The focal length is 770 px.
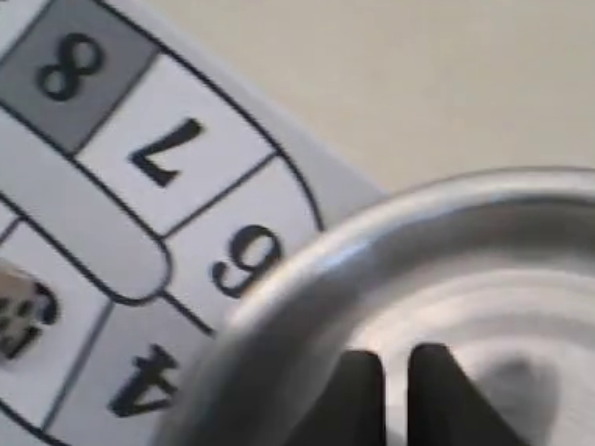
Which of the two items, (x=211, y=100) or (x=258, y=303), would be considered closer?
(x=258, y=303)

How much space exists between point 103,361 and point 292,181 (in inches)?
3.12

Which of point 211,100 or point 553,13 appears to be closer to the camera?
point 553,13

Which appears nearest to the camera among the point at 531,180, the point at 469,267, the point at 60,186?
the point at 531,180

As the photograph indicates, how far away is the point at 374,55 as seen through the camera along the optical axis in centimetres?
24.0

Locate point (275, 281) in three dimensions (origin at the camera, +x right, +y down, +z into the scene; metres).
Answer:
(-0.005, 0.014, 0.185)

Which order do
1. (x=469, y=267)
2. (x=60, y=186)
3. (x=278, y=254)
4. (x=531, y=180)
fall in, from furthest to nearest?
(x=60, y=186) > (x=278, y=254) > (x=469, y=267) > (x=531, y=180)

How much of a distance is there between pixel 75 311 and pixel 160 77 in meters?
0.079

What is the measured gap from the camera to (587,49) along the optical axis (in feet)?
0.736

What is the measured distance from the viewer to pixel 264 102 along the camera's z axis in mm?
245

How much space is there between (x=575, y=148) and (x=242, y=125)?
0.102m

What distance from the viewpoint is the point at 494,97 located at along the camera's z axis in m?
0.228

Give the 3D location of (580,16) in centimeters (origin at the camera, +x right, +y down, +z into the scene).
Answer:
(8.5, -6.2, 22.7)

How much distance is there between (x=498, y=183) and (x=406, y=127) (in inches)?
2.36

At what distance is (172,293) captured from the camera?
0.788 feet

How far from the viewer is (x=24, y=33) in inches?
10.73

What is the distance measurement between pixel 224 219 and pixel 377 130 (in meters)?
0.055

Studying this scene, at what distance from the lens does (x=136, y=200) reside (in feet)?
0.818

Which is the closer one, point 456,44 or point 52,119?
point 456,44

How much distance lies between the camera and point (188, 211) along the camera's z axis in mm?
244

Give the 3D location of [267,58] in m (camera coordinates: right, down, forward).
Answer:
(-0.009, -0.053, 0.249)

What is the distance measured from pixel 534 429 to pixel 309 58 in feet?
0.428

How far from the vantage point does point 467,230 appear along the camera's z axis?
192 mm
